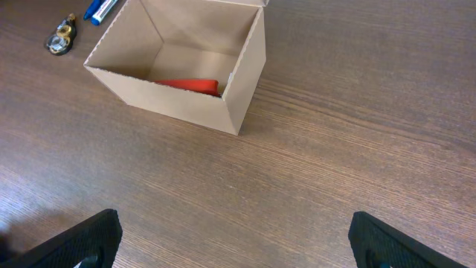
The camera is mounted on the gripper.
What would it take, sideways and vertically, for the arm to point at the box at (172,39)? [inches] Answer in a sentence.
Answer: Move the gripper 4.3 inches left and 1.8 inches up.
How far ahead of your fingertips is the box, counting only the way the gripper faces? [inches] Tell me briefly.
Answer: 14.4 inches along the approach axis.
